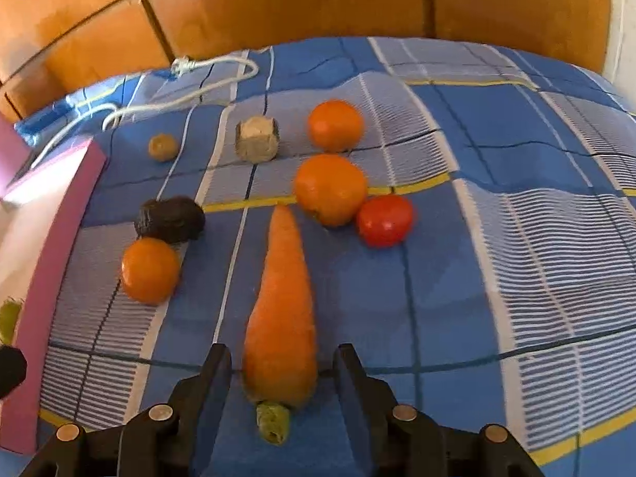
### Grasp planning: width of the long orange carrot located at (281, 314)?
2.7 cm

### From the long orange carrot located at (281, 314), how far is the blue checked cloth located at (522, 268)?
12.5 cm

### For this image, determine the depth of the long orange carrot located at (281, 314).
12.5 cm

